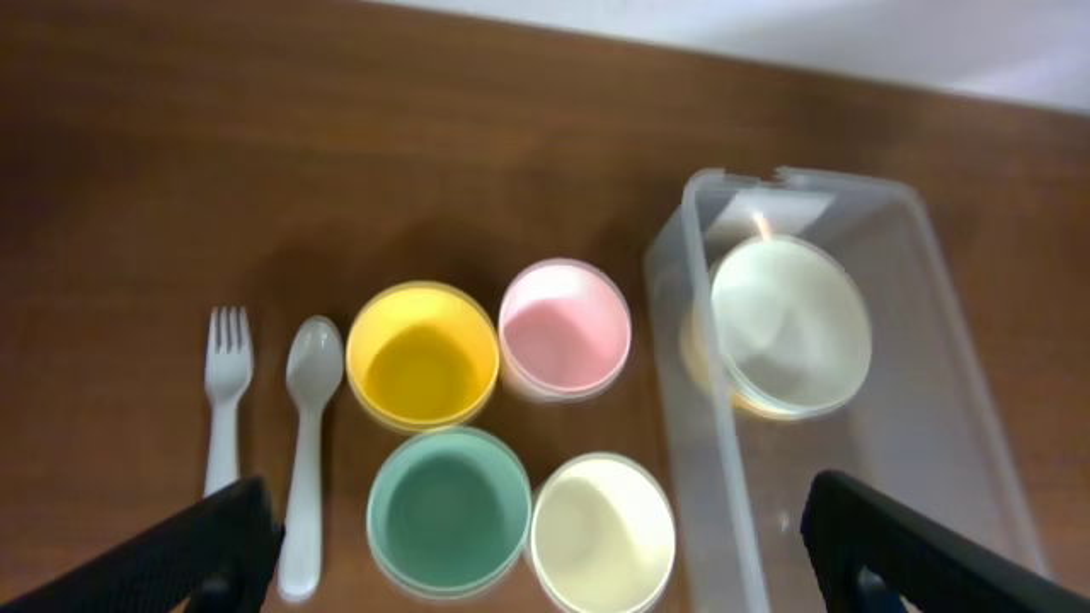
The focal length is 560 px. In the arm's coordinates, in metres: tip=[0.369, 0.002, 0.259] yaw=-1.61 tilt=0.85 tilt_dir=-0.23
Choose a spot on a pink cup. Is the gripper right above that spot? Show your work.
Pink cup: at (566, 320)
Where the gripper would land: (455, 517)
Offset right in the image ≈ 0.060 m
Offset up in the image ≈ 0.117 m
Image right, in the arm's axes = (cos(yaw), sin(yaw)) = (cos(-1.61), sin(-1.61)) = (-0.039, -0.999)
Image up, in the arm's axes = (-sin(yaw), cos(yaw)) = (0.999, -0.039)
Move = offset right × image right + offset up × image up = 0.060 × (-0.039, -0.999) + 0.117 × (0.999, -0.039) = (0.115, -0.065) m
New position = tip + move = (0.369, 0.002) + (0.115, -0.065) = (0.484, -0.063) m
Distance to move = √(0.115² + (-0.065)²) = 0.132 m
Lined up (within 0.02 m)? 0.132 ≥ 0.02, so no
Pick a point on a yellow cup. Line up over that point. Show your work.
Yellow cup: at (421, 351)
Where the gripper would land: (455, 517)
Offset right in the image ≈ -0.028 m
Offset up in the image ≈ 0.098 m
Image right, in the arm's axes = (cos(yaw), sin(yaw)) = (cos(-1.61), sin(-1.61)) = (-0.039, -0.999)
Image up, in the arm's axes = (-sin(yaw), cos(yaw)) = (0.999, -0.039)
Move = offset right × image right + offset up × image up = -0.028 × (-0.039, -0.999) + 0.098 × (0.999, -0.039) = (0.099, 0.024) m
New position = tip + move = (0.369, 0.002) + (0.099, 0.024) = (0.468, 0.026) m
Distance to move = √(0.099² + 0.024²) = 0.102 m
Lined up already (within 0.02 m)? 0.102 ≥ 0.02, so no
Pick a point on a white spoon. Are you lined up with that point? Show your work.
White spoon: at (315, 358)
Where the gripper would land: (455, 517)
Offset right in the image ≈ -0.093 m
Offset up in the image ≈ 0.093 m
Image right, in the arm's axes = (cos(yaw), sin(yaw)) = (cos(-1.61), sin(-1.61)) = (-0.039, -0.999)
Image up, in the arm's axes = (-sin(yaw), cos(yaw)) = (0.999, -0.039)
Move = offset right × image right + offset up × image up = -0.093 × (-0.039, -0.999) + 0.093 × (0.999, -0.039) = (0.097, 0.089) m
New position = tip + move = (0.369, 0.002) + (0.097, 0.089) = (0.466, 0.091) m
Distance to move = √(0.097² + 0.089²) = 0.132 m
Lined up (within 0.02 m)? 0.132 ≥ 0.02, so no
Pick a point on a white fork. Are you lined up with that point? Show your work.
White fork: at (229, 363)
Where the gripper would land: (455, 517)
Offset right in the image ≈ -0.143 m
Offset up in the image ≈ 0.086 m
Image right, in the arm's axes = (cos(yaw), sin(yaw)) = (cos(-1.61), sin(-1.61)) = (-0.039, -0.999)
Image up, in the arm's axes = (-sin(yaw), cos(yaw)) = (0.999, -0.039)
Move = offset right × image right + offset up × image up = -0.143 × (-0.039, -0.999) + 0.086 × (0.999, -0.039) = (0.091, 0.140) m
New position = tip + move = (0.369, 0.002) + (0.091, 0.140) = (0.460, 0.142) m
Distance to move = √(0.091² + 0.140²) = 0.167 m
Lined up (within 0.02 m)? 0.167 ≥ 0.02, so no
